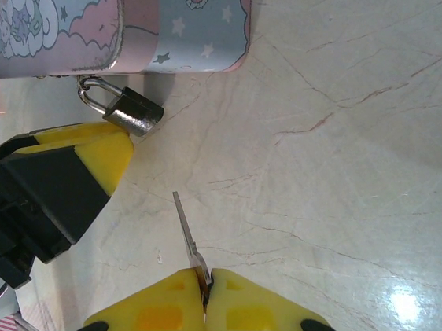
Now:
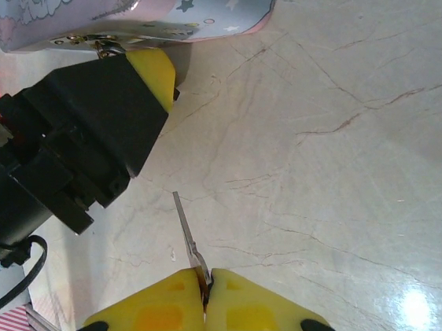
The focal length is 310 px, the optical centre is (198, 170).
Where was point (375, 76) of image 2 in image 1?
[346, 76]
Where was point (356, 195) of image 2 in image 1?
[333, 192]
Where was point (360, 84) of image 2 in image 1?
[332, 84]
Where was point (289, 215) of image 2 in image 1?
[270, 213]
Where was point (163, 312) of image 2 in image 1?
on the gripper
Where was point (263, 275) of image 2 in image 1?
[248, 274]
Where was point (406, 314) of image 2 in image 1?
[383, 306]
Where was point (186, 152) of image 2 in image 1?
[169, 154]
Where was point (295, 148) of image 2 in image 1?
[273, 147]
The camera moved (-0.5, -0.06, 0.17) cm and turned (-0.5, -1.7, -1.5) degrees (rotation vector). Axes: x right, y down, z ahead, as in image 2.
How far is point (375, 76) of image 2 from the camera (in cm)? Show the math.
Same point in image 1: (346, 76)
Lens distortion: small
With the camera's turn undone = (346, 76) rotated by (0.5, 1.7, 1.5) degrees = (360, 76)
Shift in x = 360 - 375 = -15 px
Pixels from centre = 360 - 198 = 162 px
Depth = (focal length * move right - pixels from centre * move ahead) / shift = (310 * (-0.5) - 162 * 0.17) / (-15) = (-155 - 27.54) / (-15) = -182.54 / (-15) = 12.2 cm
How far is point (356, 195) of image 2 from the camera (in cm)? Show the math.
Same point in image 1: (333, 192)
Lens distortion: small
With the camera's turn undone = (333, 192) rotated by (0.5, 1.7, 1.5) degrees = (343, 193)
Shift in x = 343 - 356 = -13 px
Pixels from centre = 343 - 198 = 145 px
Depth = (focal length * move right - pixels from centre * move ahead) / shift = (310 * (-0.5) - 145 * 0.17) / (-13) = (-155 - 24.65) / (-13) = -179.65 / (-13) = 13.8 cm
